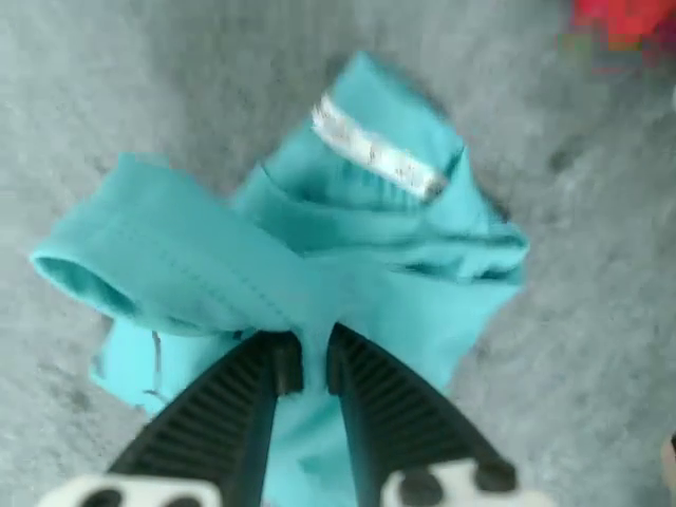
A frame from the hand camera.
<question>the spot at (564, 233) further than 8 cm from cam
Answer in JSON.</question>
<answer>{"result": true}</answer>
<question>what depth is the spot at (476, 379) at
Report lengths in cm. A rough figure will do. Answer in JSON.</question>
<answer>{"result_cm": 21}</answer>
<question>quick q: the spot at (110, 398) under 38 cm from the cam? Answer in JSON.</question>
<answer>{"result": true}</answer>
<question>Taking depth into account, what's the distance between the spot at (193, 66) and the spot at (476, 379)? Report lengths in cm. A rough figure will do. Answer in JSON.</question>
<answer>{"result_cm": 17}</answer>
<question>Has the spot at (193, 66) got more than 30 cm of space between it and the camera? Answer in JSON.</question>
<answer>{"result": false}</answer>
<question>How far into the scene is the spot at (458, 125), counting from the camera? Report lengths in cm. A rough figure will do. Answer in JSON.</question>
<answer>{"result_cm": 16}</answer>
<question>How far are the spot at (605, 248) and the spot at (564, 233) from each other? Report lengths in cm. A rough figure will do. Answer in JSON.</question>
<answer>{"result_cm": 2}</answer>
